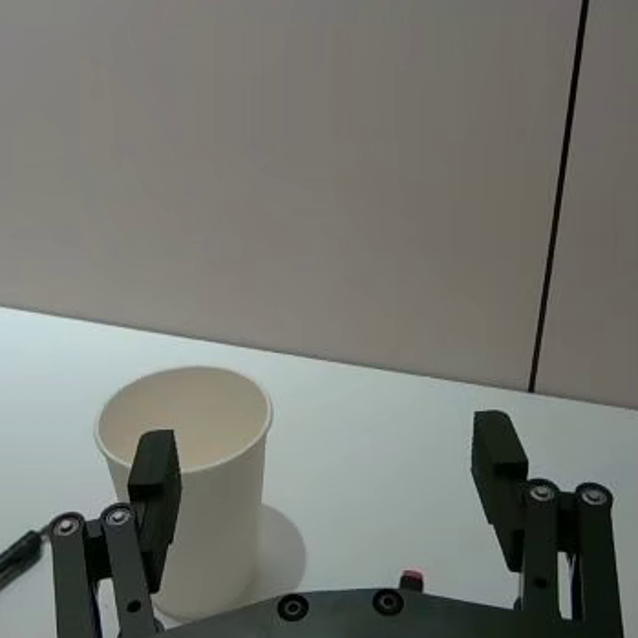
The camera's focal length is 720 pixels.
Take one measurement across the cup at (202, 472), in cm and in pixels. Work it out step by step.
Physical size ~ 13.0 cm
Endpoints: (164, 370), (246, 589)
Apparent size = sqrt((246 - 164)**2 + (589 - 370)**2) = 234 px
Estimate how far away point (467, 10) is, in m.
0.465
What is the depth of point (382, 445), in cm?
50.4
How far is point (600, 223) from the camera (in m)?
0.494
